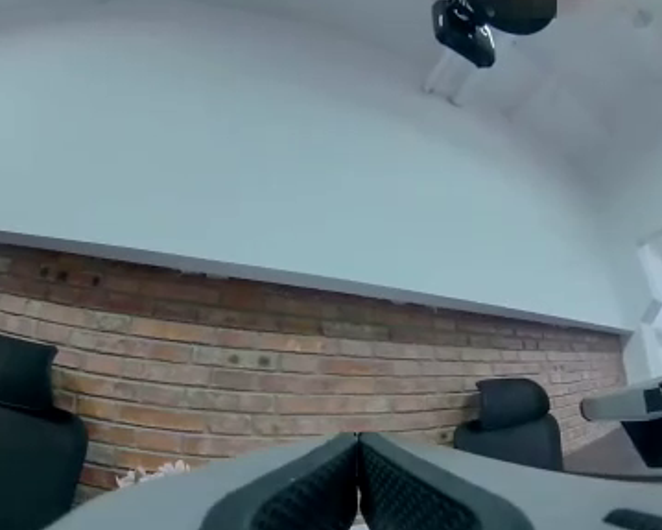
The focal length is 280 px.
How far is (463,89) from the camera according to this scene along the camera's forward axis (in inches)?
61.86

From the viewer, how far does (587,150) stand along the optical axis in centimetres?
211.7

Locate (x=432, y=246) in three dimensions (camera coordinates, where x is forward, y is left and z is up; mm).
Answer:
(969, -366, 72)

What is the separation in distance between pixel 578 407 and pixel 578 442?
0.194 m

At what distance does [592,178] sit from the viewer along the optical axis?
7.445ft

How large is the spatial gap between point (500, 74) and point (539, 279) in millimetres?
1710

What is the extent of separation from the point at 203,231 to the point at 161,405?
18.63 inches

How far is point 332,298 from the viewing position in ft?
2.992

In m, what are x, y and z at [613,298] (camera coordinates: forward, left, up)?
(1.429, -2.026, -0.186)

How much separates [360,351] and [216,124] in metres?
0.926

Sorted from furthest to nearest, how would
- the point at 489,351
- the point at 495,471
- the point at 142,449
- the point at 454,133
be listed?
the point at 454,133, the point at 489,351, the point at 142,449, the point at 495,471

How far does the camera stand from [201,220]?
737 mm

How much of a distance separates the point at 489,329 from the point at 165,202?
1.289 metres

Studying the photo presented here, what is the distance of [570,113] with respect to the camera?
187.0 cm

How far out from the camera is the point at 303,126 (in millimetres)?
1047

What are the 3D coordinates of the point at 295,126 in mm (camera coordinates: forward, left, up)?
(1036, 139, 538)

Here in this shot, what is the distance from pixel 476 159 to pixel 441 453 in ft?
5.502

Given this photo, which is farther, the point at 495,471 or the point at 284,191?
the point at 284,191

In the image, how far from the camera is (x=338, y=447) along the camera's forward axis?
8.8 cm

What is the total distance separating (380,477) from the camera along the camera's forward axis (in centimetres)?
8.0

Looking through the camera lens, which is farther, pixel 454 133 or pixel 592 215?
pixel 592 215

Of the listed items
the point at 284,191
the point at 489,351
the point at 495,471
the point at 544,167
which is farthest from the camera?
the point at 544,167

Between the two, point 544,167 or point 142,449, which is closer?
point 142,449
